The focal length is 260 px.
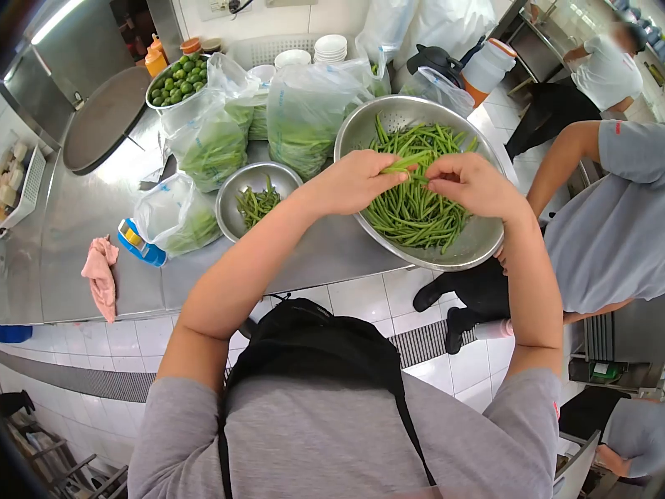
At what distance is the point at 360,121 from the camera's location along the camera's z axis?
1.295ft

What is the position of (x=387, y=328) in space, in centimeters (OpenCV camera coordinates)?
(30.1, 43.8, 134.7)

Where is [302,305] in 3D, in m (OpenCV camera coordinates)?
(-0.060, 0.109, 0.492)

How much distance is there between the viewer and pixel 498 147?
0.590 meters

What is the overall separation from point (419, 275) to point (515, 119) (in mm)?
2142

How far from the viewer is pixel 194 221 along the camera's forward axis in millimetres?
371

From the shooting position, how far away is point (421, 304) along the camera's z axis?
1369mm

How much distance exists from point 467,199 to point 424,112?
1.009 feet

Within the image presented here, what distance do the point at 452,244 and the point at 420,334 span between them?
1.157 meters

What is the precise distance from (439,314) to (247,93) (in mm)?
1427

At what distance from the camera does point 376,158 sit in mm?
245

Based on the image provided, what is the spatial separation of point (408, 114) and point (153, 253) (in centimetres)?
55.2

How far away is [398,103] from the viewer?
410mm

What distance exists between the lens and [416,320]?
134.4 centimetres

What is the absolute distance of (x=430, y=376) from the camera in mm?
1317

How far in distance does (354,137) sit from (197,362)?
1.341ft

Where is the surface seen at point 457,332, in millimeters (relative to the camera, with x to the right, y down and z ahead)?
(717, 486, 1308)

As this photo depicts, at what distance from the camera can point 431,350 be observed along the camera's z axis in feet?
4.672
